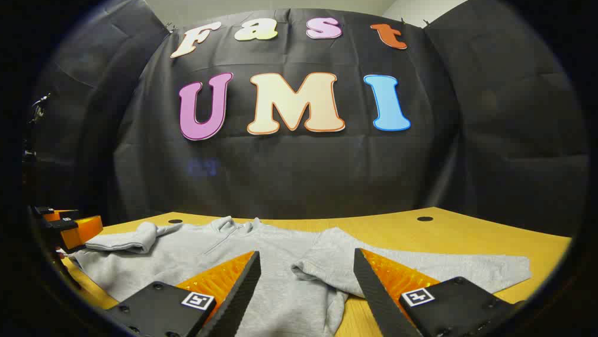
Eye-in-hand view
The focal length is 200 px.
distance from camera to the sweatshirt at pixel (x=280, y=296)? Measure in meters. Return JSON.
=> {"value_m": 0.201}
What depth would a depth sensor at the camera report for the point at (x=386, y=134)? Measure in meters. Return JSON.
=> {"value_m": 0.692}
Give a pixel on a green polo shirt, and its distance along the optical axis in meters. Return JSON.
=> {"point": null, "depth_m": null}
